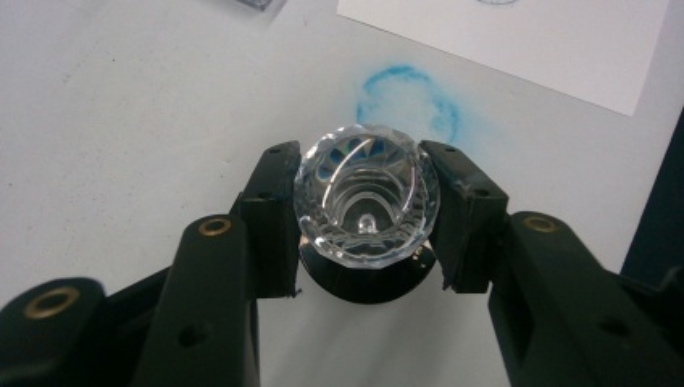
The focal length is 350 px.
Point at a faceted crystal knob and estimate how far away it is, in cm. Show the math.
Position in the image: (367, 186)
Edge pixels: (361, 266), (370, 126)
Span in the image = √((370 - 361)² + (266 - 126)²) = 140 px
Physical span ≈ 4.0 cm
Depth = focal length × physical span / span in the image = 350 × 4.0 / 140 = 10.0 cm
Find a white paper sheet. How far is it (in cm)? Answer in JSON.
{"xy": [576, 44], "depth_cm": 16.2}
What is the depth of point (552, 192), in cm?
14.7
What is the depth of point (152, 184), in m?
0.156
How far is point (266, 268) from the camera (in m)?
0.085
